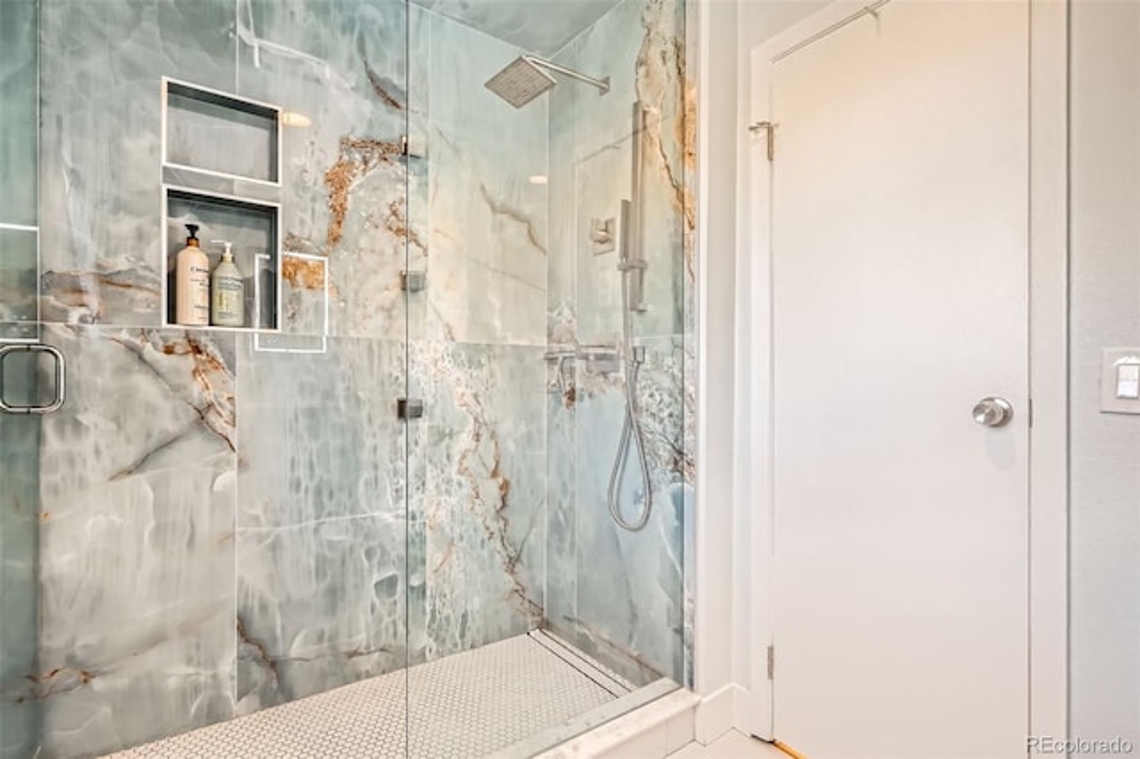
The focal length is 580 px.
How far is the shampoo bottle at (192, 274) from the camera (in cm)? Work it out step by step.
Edges: (192, 223), (192, 326)
Physical size ≈ 28.6 cm
Size in pixels = 326 - 223 = 103 px
Distance from the camera = focal length × physical size / size in pixels = 580 × 28.6 / 103 = 161.0 cm
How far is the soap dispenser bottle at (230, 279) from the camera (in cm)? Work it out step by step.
Edges: (228, 242), (228, 327)
Physical size ≈ 24.6 cm
Size in pixels = 327 - 242 = 85 px
Distance from the camera = focal length × physical size / size in pixels = 580 × 24.6 / 85 = 167.9 cm
